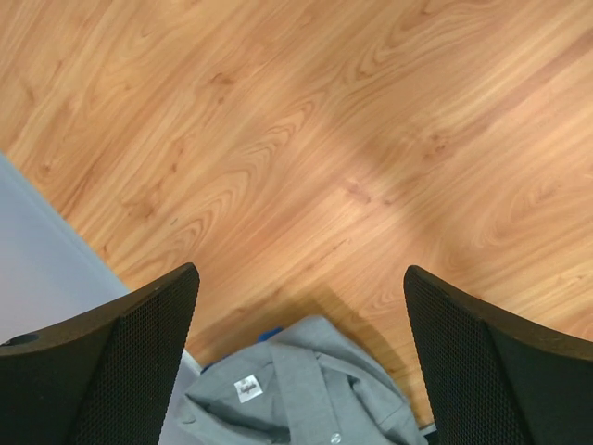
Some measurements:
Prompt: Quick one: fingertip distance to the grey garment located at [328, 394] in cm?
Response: ~28cm.

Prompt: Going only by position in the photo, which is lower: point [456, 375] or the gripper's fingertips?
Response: Point [456, 375].

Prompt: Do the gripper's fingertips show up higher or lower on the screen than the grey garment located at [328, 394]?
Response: Higher.

